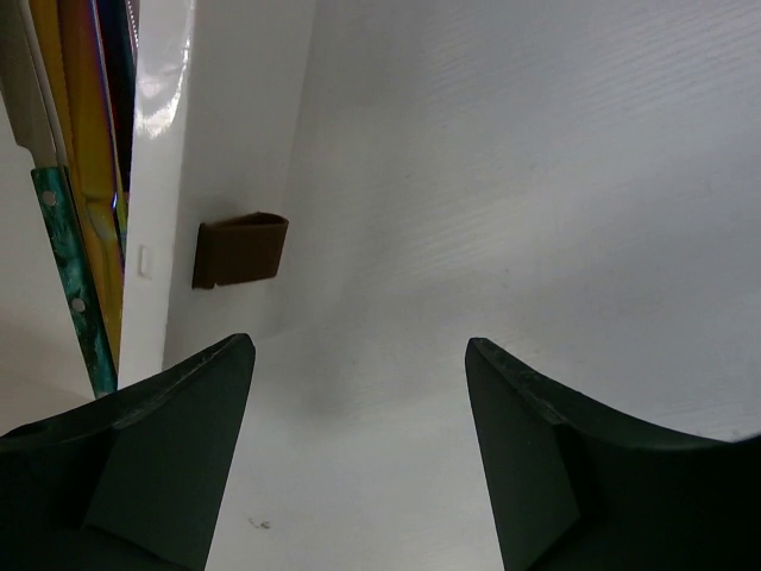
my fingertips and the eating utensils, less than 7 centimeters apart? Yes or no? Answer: no
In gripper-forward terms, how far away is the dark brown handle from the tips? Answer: roughly 1.9 centimeters
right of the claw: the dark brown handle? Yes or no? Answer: no
